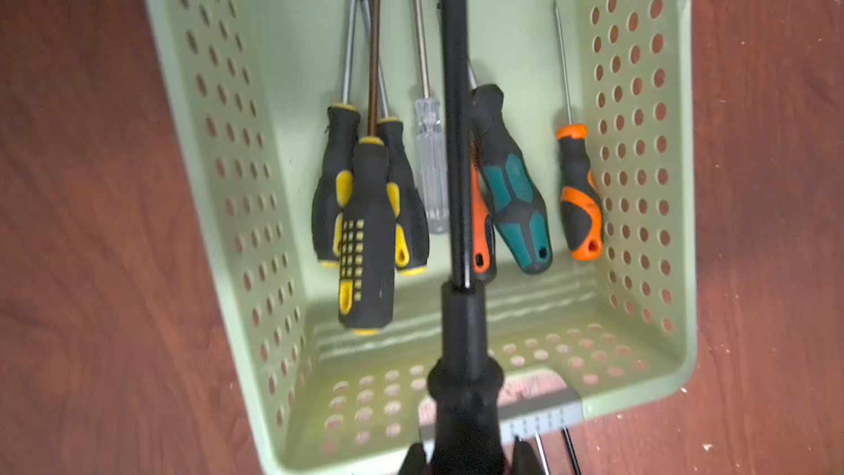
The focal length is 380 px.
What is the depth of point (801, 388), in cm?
32.3
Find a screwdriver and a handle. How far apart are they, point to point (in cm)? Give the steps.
Screwdriver: at (579, 200), depth ≈ 23.9 cm
Handle: at (520, 214), depth ≈ 22.4 cm
Gap in the image plane ≈ 4.0 cm
Depth gap = 23.9 − 22.4 = 1.5 cm
Distance = √(gap in the image plane² + depth gap²) = √(4.0² + 1.5²) = 4.3 cm
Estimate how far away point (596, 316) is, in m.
0.26
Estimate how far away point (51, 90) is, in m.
0.20
